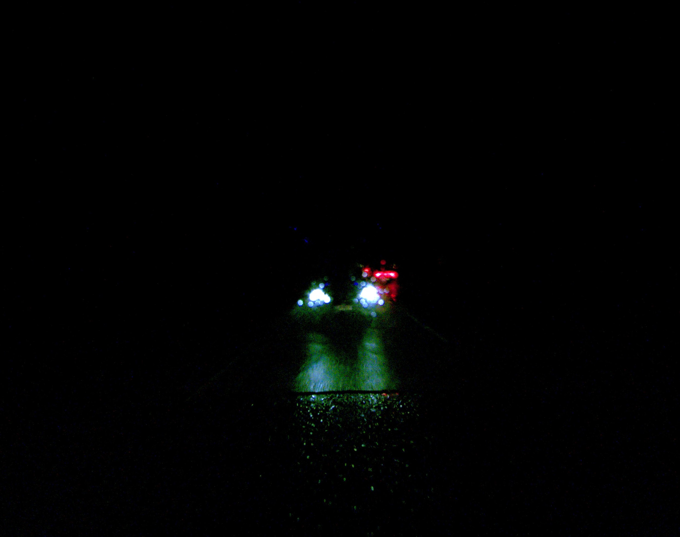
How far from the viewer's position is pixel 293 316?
27.9 ft

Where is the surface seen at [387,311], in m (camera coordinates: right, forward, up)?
(1.75, 8.94, -1.52)

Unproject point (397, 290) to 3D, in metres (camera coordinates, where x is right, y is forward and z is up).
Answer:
(3.89, 16.52, -1.30)

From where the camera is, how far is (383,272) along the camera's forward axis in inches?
796

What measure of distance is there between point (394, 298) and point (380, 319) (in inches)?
206

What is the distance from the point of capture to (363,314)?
6.48 m

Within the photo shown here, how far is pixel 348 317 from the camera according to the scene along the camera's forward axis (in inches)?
252

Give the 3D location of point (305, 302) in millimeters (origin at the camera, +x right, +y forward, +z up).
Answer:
(-1679, 11141, -1476)

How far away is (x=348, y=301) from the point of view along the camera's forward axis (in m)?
6.39

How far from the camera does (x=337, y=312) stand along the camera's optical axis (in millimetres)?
6328

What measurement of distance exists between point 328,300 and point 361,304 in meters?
0.89

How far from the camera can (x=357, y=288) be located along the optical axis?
7.17 meters

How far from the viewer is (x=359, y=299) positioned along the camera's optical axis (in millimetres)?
6422

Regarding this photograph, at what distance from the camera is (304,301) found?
11.6 m
